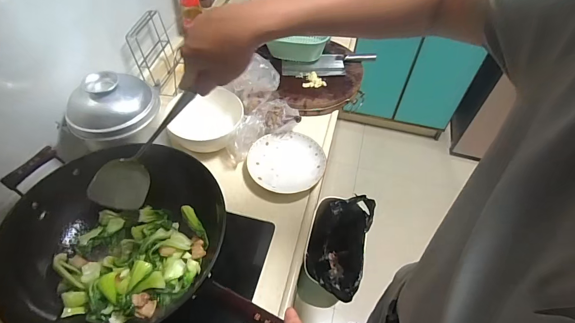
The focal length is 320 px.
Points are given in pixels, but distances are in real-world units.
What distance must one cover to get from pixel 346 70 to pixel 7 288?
3.188 feet

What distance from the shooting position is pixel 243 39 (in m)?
0.370

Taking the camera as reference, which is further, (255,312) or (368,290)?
(368,290)

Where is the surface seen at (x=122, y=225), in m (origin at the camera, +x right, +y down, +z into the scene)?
(-0.336, 0.130, 0.663)

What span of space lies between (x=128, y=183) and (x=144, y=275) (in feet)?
0.577

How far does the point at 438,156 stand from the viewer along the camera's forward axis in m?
2.039

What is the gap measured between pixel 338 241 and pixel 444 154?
1.405 meters

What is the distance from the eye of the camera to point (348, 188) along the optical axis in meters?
1.883

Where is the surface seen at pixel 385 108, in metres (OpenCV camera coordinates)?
(0.613, -0.336, 2.036)

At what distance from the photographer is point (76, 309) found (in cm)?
54.2

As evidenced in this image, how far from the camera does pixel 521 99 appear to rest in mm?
310

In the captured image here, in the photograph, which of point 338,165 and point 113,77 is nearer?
point 113,77

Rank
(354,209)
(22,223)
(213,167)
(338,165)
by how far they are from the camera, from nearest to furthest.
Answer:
(22,223) < (213,167) < (354,209) < (338,165)

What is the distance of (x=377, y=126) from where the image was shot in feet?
7.149

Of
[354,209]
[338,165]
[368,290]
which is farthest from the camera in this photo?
[338,165]

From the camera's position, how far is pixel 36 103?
0.783 metres

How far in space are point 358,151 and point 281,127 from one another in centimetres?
125.8

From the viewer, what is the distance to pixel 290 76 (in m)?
1.045

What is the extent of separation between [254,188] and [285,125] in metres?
0.194

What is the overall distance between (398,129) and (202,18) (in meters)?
1.967

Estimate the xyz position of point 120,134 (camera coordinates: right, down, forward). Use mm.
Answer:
(-360, -58, 700)

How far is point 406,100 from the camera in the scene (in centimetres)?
197.2

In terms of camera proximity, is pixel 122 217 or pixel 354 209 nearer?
pixel 122 217
